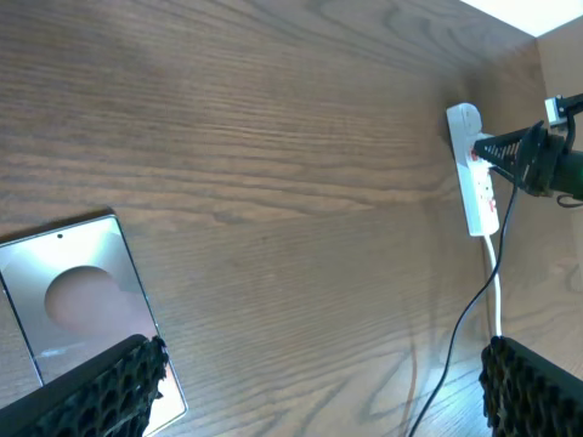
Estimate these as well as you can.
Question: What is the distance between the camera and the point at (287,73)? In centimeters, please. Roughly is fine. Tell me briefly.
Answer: Depth: 43 cm.

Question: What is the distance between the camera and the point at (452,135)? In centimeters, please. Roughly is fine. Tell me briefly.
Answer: Depth: 60 cm.

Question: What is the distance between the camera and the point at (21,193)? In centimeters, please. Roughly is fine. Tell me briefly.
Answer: Depth: 28 cm.

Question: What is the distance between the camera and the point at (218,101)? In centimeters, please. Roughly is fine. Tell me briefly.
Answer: Depth: 37 cm.

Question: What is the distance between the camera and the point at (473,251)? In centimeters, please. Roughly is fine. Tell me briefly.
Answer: Depth: 59 cm.

